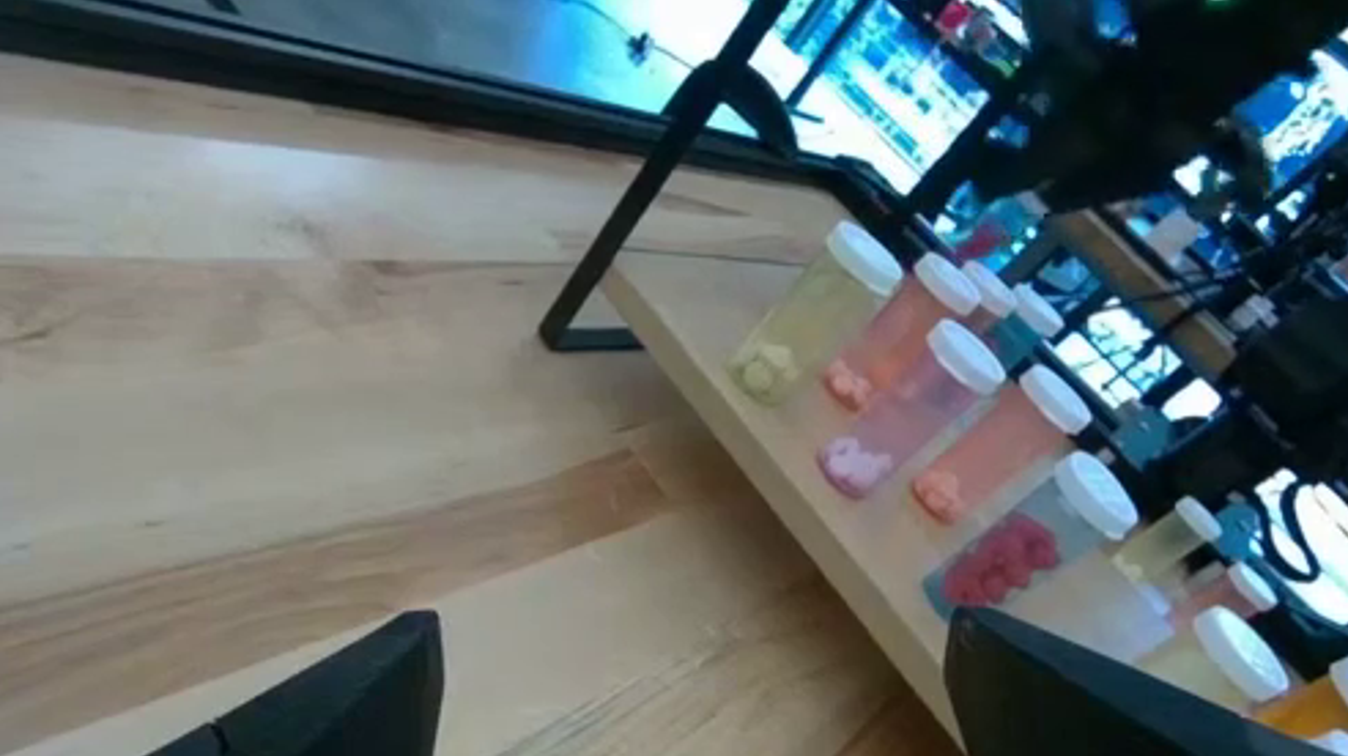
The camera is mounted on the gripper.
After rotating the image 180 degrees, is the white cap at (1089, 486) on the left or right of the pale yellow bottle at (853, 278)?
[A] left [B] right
[A] left
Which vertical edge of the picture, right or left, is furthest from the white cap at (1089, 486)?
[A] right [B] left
[B] left
